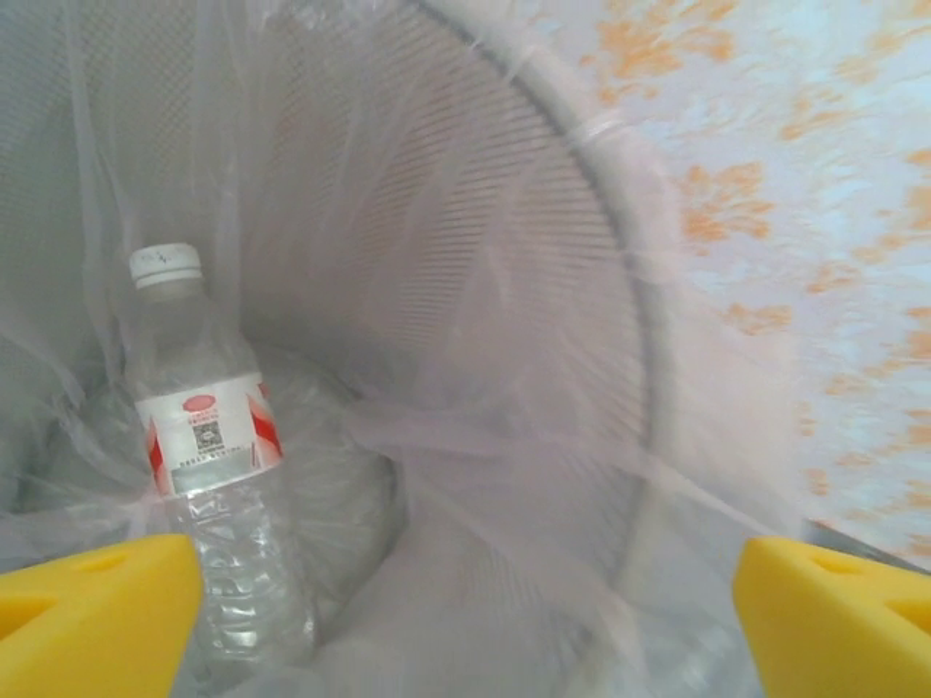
Estimate the vertical offset, in the gripper's own frame, from the end-effector axis to the bin @ (582, 218).
Options: up: 3.1 centimetres | down: 3.1 centimetres
up: 3.1 centimetres
how far left-right is the bin @ (582, 218) relative to the hand
Options: left: 3.6 centimetres | right: 3.6 centimetres
right: 3.6 centimetres
What's the camera depth reading for the red-and-white label @ (204, 452)?
Options: 50.5 centimetres | 26.7 centimetres
26.7 centimetres
Is the red-and-white label @ (204, 452) found on the right side of the jaws from the camera's view?
Options: Yes | No
No
In the direction the gripper is pointing, how far off is the bin @ (582, 218)?
Options: 11.3 centimetres | 21.2 centimetres
11.3 centimetres
